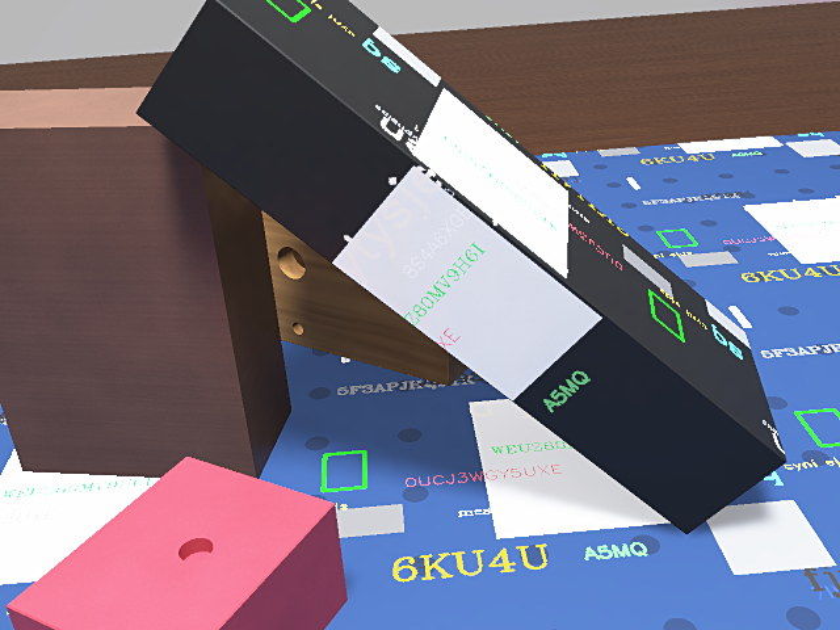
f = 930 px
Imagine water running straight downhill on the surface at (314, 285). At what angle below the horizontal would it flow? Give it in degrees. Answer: ~90°
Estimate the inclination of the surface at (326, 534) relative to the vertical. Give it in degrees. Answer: ~0°
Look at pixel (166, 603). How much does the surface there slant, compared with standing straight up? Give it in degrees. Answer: ~90°
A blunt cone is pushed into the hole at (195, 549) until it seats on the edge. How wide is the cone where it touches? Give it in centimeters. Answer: ~1.0 centimeters
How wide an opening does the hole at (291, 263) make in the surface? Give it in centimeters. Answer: ~1.7 centimeters
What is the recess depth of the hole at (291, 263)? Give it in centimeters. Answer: ~1.2 centimeters
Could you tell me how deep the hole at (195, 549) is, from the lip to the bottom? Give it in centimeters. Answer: ~0.6 centimeters
